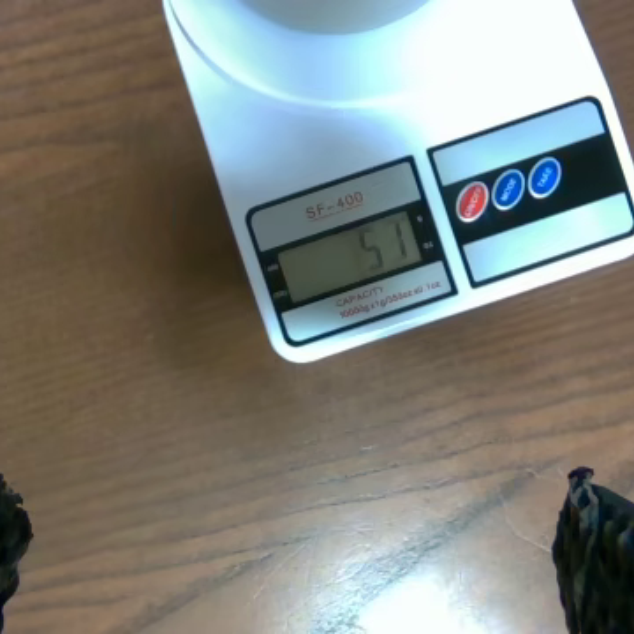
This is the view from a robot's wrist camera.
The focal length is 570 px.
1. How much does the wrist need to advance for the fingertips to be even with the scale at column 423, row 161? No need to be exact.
Approximately 150 millimeters.
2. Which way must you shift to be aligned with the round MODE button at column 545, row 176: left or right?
Right.
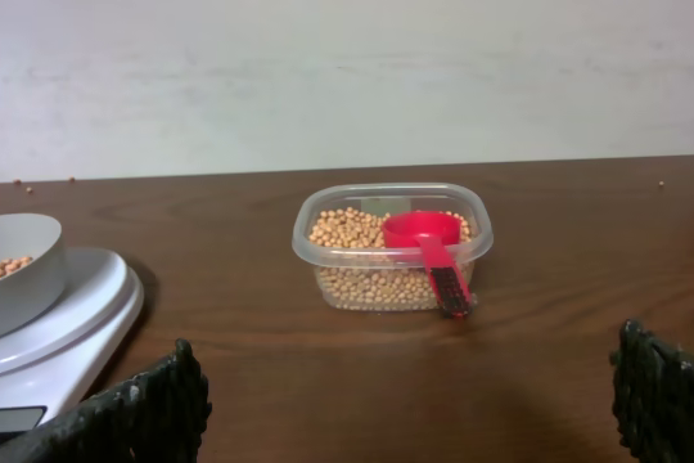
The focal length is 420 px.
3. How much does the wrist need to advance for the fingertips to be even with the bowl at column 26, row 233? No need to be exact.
Approximately 234 millimeters.
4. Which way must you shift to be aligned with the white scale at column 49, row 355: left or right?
Left.
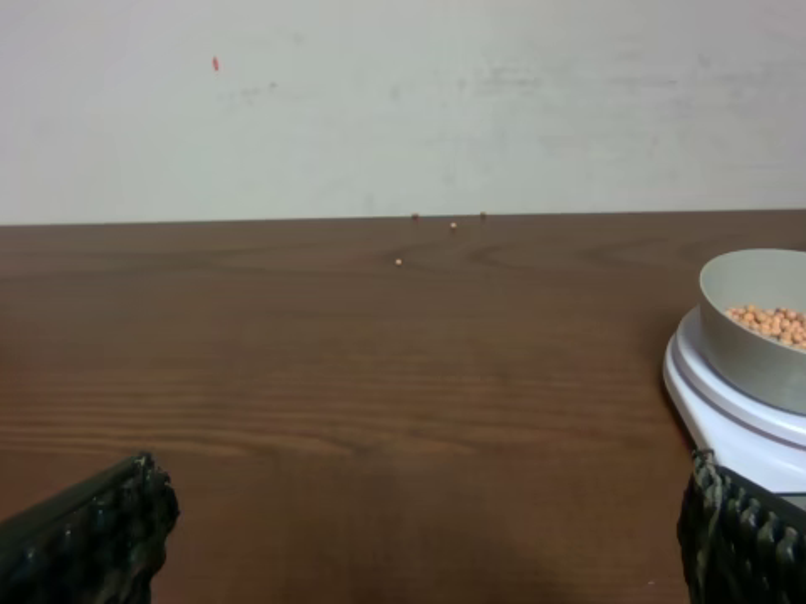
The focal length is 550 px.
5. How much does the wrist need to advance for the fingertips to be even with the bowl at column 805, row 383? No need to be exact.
Approximately 154 millimeters.
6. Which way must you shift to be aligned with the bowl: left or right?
Right.
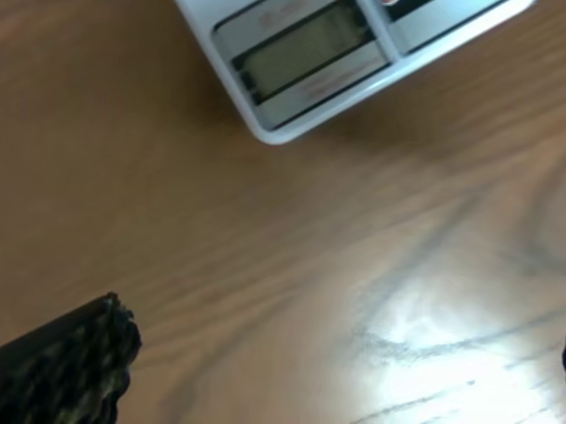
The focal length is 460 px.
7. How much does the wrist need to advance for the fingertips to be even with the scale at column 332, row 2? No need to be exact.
Approximately 154 millimeters.
